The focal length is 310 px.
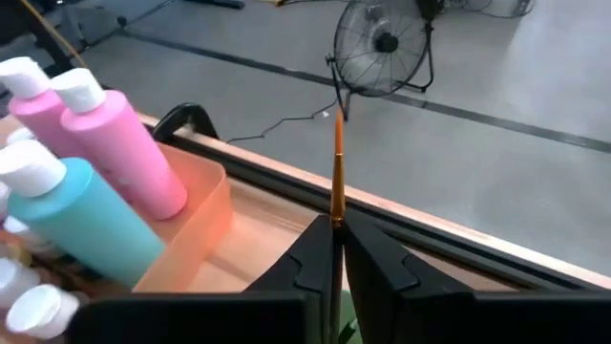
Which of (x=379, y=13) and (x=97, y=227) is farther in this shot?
(x=379, y=13)

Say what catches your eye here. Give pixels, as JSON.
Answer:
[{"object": "brush", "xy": [336, 172]}]

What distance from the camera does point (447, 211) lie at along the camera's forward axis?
1294 mm

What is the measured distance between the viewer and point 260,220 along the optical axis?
32.7 centimetres

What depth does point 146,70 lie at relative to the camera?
7.151 feet

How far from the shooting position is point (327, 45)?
220.8 cm

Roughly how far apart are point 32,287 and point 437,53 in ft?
7.476

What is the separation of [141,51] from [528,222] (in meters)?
2.697

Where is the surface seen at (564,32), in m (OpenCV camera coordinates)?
(1.731, -0.946, 2.082)

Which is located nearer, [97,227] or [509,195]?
[97,227]

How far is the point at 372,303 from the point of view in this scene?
73mm

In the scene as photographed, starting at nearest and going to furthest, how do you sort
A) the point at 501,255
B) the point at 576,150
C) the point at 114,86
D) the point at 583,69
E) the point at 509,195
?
the point at 501,255 → the point at 509,195 → the point at 576,150 → the point at 583,69 → the point at 114,86

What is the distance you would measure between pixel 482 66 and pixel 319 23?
123.9 cm

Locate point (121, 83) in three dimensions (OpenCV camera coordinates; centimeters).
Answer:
(-129.3, -60.4, 209.6)

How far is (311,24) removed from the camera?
2426mm

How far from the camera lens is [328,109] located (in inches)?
69.14

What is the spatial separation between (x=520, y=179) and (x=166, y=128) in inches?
58.75

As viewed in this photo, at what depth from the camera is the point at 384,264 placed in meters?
0.068
